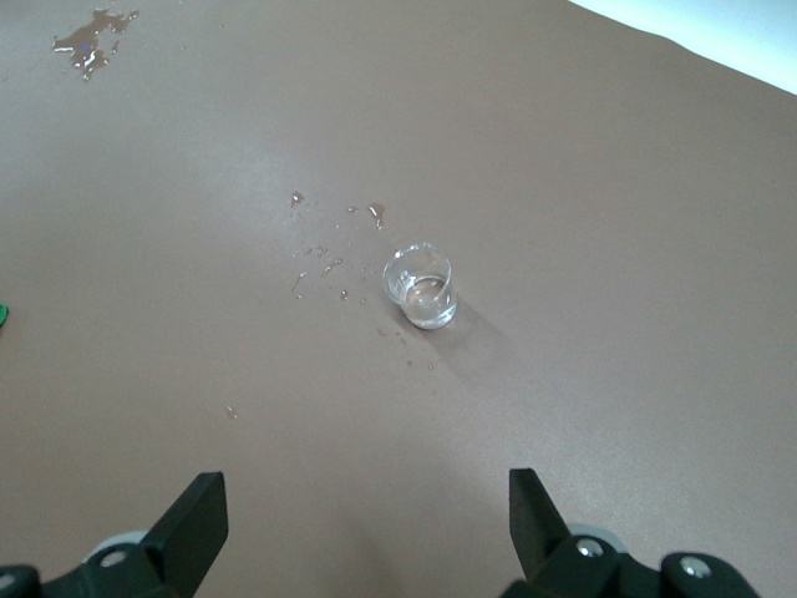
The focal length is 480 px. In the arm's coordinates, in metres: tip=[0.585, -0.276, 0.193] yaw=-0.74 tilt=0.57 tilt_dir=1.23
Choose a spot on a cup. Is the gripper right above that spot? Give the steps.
Cup: pixel (416, 277)
Spot straight below the gripper: (453, 491)
Error right in the picture ≈ -0.022 m
Error up in the picture ≈ 0.174 m
Picture right, in the arm's axes = (cos(yaw), sin(yaw)) = (cos(-0.74), sin(-0.74)) = (0.738, -0.674)
Picture up, in the arm's axes = (-sin(yaw), cos(yaw)) = (0.674, 0.738)
Move = error right × picture right + error up × picture up = -0.022 × (0.738, -0.674) + 0.174 × (0.674, 0.738) = (0.101, 0.143) m
Goal = tip + move = (0.585, -0.276) + (0.101, 0.143) = (0.686, -0.133) m
Distance to move = √(0.101² + 0.143²) = 0.175 m
Lined up (within 0.02 m)? 0.175 ≥ 0.02, so no
